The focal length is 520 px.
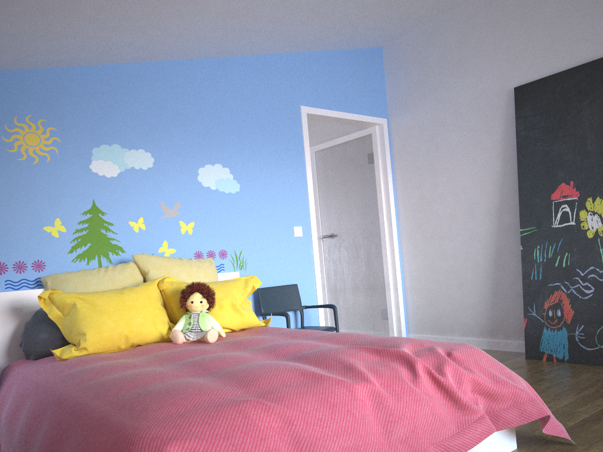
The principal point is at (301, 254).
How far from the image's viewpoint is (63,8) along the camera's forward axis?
2431 mm

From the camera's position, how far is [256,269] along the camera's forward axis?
3.94m

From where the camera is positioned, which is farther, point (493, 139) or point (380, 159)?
point (380, 159)

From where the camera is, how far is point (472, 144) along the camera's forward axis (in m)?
4.27

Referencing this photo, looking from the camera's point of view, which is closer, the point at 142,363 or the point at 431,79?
the point at 142,363

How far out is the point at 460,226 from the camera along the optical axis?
4402mm

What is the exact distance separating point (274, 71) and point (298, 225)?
4.08ft

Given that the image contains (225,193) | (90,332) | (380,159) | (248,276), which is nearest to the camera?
(90,332)

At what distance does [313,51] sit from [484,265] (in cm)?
230

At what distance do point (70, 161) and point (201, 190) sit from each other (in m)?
0.88

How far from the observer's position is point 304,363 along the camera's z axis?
76.1 inches

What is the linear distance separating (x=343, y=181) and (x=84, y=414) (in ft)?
13.3

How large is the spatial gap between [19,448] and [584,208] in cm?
348

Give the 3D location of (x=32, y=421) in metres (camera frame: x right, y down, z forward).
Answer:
(-0.99, 0.61, 1.92)

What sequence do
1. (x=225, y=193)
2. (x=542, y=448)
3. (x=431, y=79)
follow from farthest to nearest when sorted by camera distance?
(x=431, y=79)
(x=225, y=193)
(x=542, y=448)

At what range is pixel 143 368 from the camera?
2086 millimetres

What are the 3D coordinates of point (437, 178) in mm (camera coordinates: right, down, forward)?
(1192, -671, 4561)

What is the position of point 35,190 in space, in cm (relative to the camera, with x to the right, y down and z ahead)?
(-155, -38, 304)

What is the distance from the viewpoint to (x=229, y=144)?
387 centimetres

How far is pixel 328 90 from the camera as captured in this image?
4.52 m

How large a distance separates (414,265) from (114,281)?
281cm

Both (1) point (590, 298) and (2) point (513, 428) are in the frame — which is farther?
(1) point (590, 298)

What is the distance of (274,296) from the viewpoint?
3943 mm
